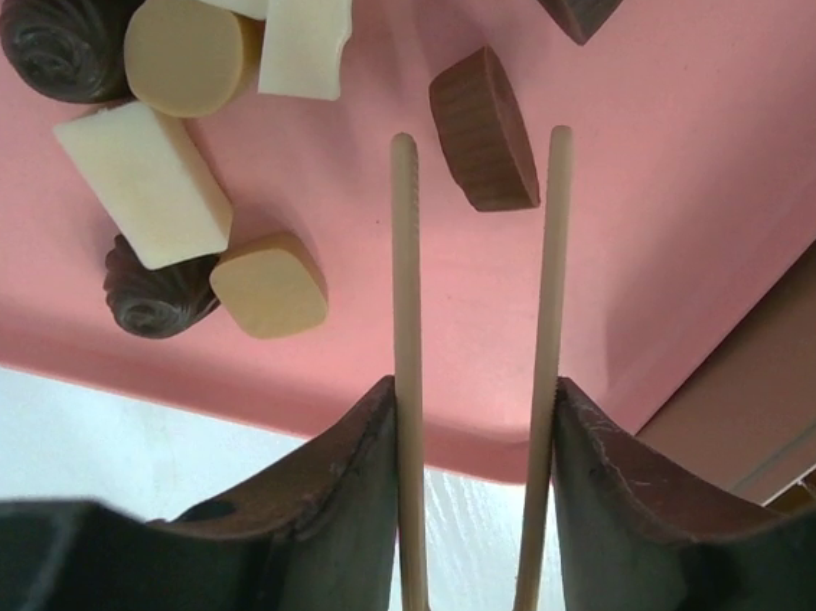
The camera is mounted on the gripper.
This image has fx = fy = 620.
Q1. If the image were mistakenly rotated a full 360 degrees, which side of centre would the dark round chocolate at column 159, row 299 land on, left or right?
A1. left

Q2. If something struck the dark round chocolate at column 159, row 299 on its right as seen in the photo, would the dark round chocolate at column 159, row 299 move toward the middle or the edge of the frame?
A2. the edge

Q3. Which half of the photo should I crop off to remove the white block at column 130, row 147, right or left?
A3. left

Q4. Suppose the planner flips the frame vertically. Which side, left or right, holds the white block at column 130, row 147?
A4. left

